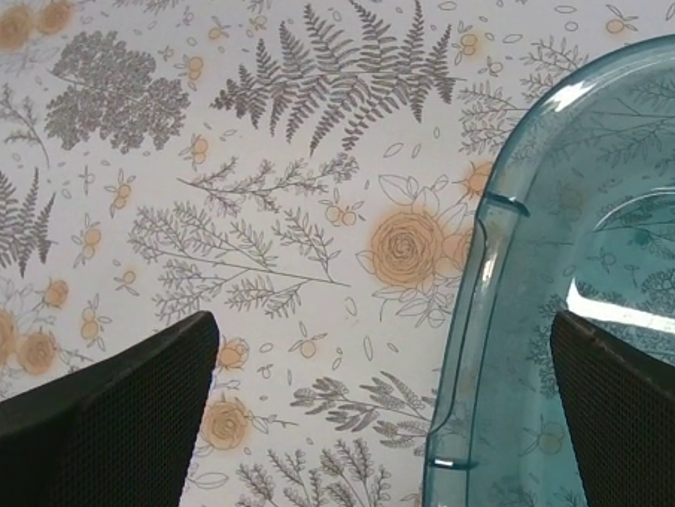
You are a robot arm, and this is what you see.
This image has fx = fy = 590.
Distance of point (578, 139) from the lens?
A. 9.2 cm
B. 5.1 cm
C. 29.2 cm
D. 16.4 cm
C.
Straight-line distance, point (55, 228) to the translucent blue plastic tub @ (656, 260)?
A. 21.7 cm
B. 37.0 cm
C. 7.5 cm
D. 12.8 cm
B.
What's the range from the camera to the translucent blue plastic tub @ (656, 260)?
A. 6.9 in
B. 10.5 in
B.
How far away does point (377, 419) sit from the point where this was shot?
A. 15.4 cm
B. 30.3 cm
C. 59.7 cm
B.
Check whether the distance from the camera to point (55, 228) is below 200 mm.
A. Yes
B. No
B.
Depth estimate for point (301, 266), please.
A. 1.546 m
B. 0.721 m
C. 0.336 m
C.
